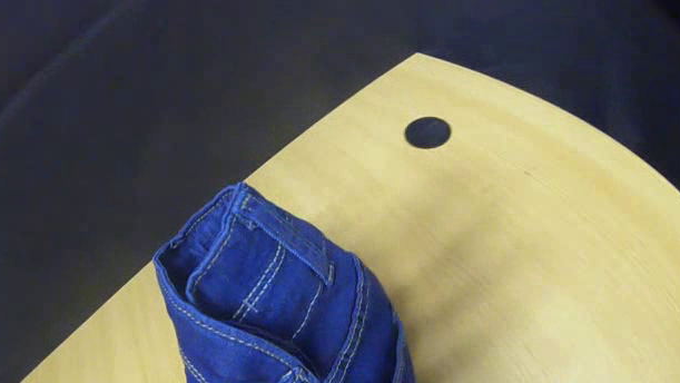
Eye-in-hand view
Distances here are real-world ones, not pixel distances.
1. distance pixel <42, 106> and pixel <407, 278>
37.3 centimetres.
2. distance pixel <478, 247> and pixel <56, 17>
42.0 centimetres.
3. distance pixel <27, 253> and pixel <174, 117>
25.9 centimetres.
4. Distance from camera to pixel <56, 17>: does it exceed 9 centimetres?
Yes.
5. Taking 20 centimetres as the threshold, is pixel <174, 117> beyond it from the camera?
Yes.
